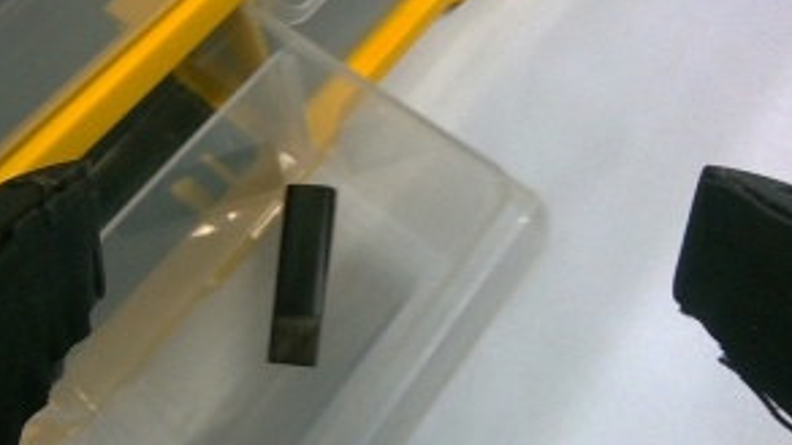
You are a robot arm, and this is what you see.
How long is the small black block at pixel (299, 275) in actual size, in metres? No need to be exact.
Looks like 0.06 m.
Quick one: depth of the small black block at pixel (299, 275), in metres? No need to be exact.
Its depth is about 0.19 m.
